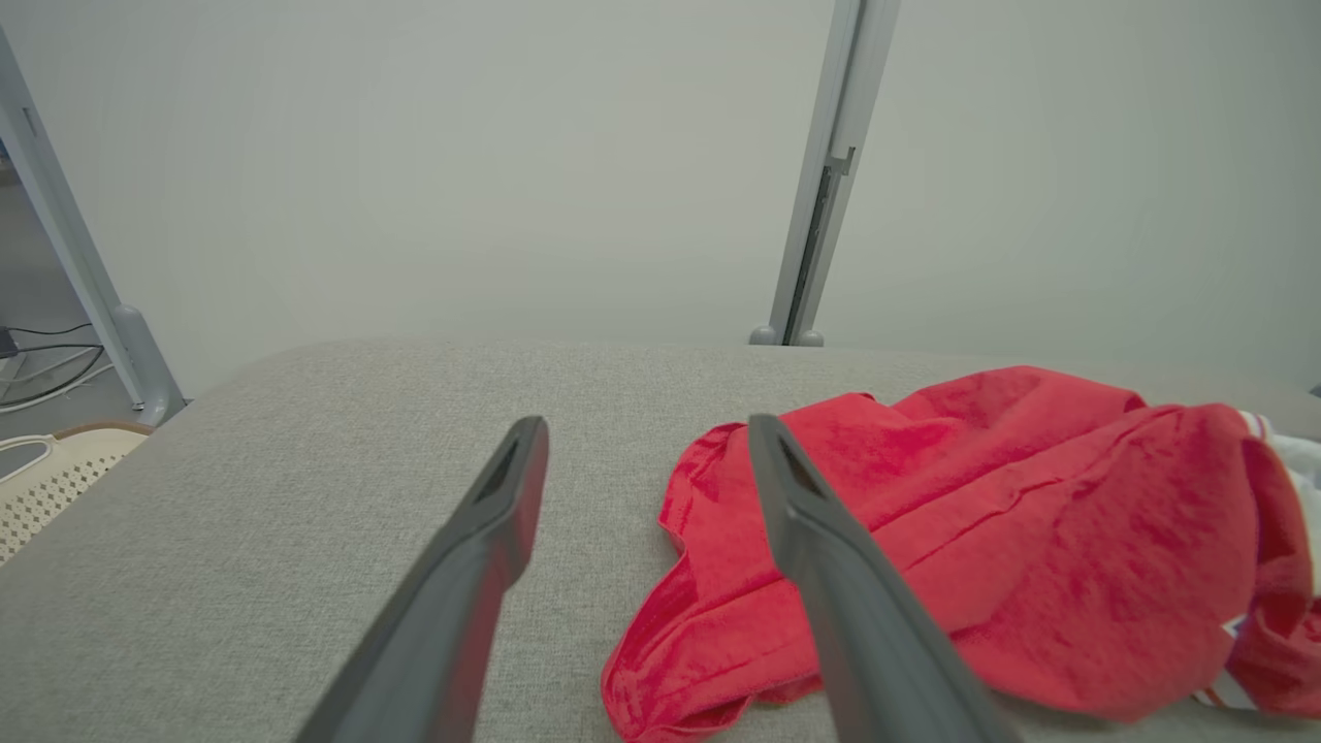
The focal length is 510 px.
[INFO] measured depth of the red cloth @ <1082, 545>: 195 mm.
